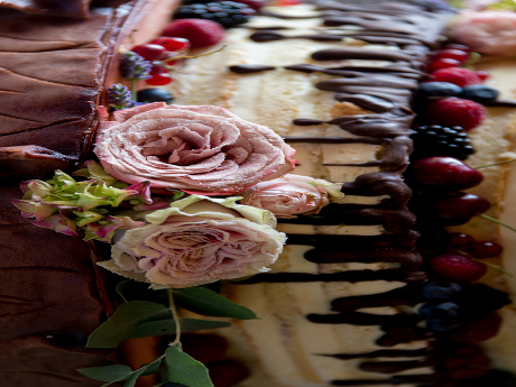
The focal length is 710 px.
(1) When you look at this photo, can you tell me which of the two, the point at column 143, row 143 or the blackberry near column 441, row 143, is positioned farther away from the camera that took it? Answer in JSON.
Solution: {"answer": "blackberry near column 441, row 143"}
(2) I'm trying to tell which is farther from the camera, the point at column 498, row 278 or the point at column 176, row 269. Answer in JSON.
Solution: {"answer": "point at column 498, row 278"}
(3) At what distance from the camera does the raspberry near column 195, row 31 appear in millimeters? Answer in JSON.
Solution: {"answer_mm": 281}
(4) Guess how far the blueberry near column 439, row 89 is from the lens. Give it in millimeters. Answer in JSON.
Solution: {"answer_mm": 263}
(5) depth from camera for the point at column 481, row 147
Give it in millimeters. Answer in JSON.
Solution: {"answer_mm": 255}
